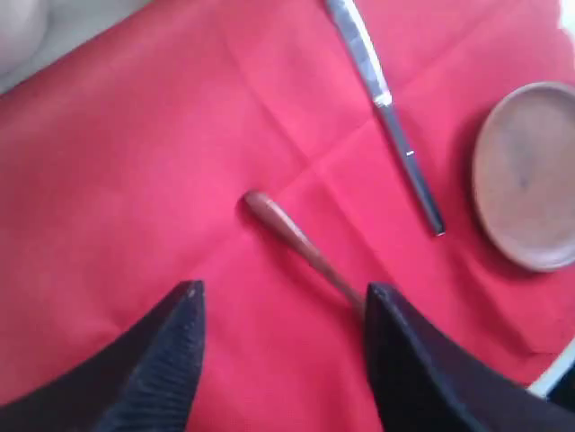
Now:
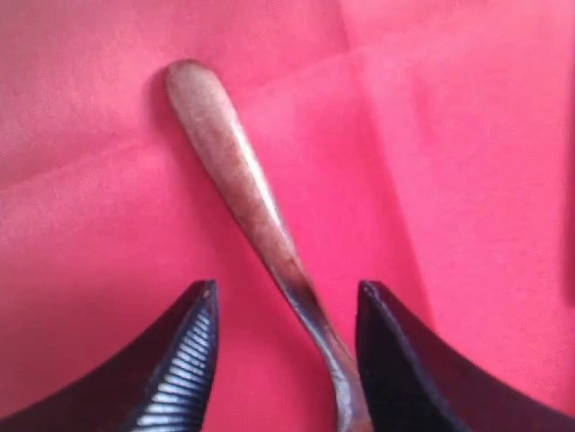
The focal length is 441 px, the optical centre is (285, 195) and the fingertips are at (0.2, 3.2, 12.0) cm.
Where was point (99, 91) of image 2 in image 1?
[216, 215]
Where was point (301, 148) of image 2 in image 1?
[305, 210]
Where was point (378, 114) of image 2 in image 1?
[329, 186]
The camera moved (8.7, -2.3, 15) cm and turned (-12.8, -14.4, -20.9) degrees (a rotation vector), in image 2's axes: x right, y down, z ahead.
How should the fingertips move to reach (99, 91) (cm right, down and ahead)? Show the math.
Same point in image 1: (216, 215)
Lens distortion: small
Without the rotation = (216, 215) rotated by (12.8, 14.4, 20.9) degrees = (341, 111)
Parallax in x = 341 − 99 = 242 px
Pixels from centre = 341 − 285 = 56 px
Depth = (focal length × move right − pixels from centre × move ahead) ÷ parallax = (441 × 8.7 − 56 × 15) ÷ 242 = (3836.7 − 840) ÷ 242 = 2996.7 ÷ 242 = 12.4 cm
Right of the camera = (x − centre x) × depth ÷ focal length = (99 − 285) × 12.4 ÷ 441 = -5.2 cm
Down from the camera = (y − centre y) × depth ÷ focal length = (91 − 195) × 12.4 ÷ 441 = -2.9 cm
From the fingertips = (right, down, depth) − fingertips = (-5.2, -2.9, 12.4) − (0.2, 3.2, 12.0) = (-5.4, -6.1, 0.4) cm
Between the fingers? no
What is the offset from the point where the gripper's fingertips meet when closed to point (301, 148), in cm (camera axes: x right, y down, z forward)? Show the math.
Same point in image 1: (305, 210)
Lens distortion: small
Without the rotation = (305, 210) rotated by (12.8, 14.4, 20.9) degrees = (430, 138)
Parallax in x = 430 − 301 = 129 px
Pixels from centre = 430 − 285 = 145 px
Depth = (focal length × move right − pixels from centre × move ahead) ÷ parallax = (441 × 8.7 − 145 × 15) ÷ 129 = (3836.7 − 2175) ÷ 129 = 1661.7 ÷ 129 = 12.9 cm
Right of the camera = (x − centre x) × depth ÷ focal length = (301 − 285) × 12.9 ÷ 441 = 0.5 cm
Down from the camera = (y − centre y) × depth ÷ focal length = (148 − 195) × 12.9 ÷ 441 = -1.4 cm
From the fingertips = (right, down, depth) − fingertips = (0.5, -1.4, 12.9) − (0.2, 3.2, 12.0) = (0.3, -4.6, 0.9) cm
Between the fingers? no
